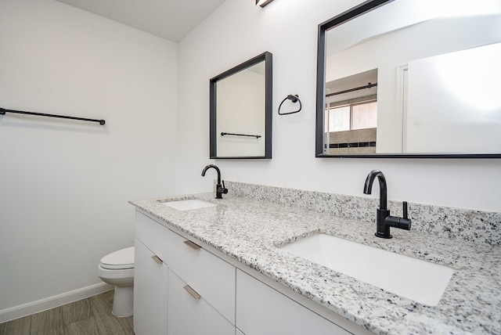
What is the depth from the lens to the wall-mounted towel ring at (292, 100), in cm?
125.3
